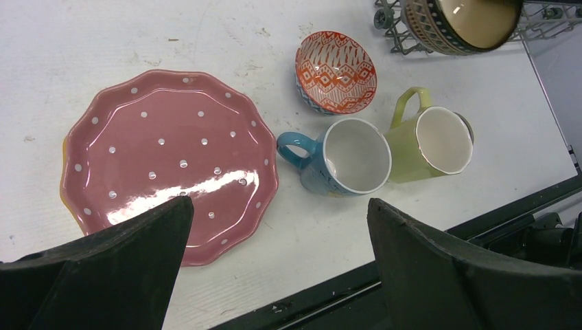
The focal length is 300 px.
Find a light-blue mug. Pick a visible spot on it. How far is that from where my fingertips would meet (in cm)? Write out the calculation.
Where the fingertips would meet: pixel (279, 202), depth ≈ 14.9 cm
Light-blue mug: pixel (344, 166), depth ≈ 38.2 cm
Ahead = object depth - fingertip depth = 38.2 - 14.9 = 23.3 cm
Right of the fingertips ≈ 7.6 cm
Down from the fingertips ≈ -2.0 cm
Total distance = √(ahead² + right² + down²) = √(23.3² + 7.6² + (-2.0)²) = 24.6 cm
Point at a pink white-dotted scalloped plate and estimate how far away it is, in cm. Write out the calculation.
Position in the image: (170, 137)
Opposite edges: (70, 130), (274, 194)
Span in pixels = √((274 - 70)² + (194 - 130)²) = 214 px
True span ≈ 19.6 cm
Distance from the camera = focal length × true span / span in pixels = 300 × 19.6 / 214 = 27.5 cm
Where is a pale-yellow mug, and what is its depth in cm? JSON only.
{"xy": [429, 140], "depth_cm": 37.3}
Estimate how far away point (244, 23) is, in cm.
41.6
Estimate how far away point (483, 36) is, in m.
0.258
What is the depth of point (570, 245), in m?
0.426
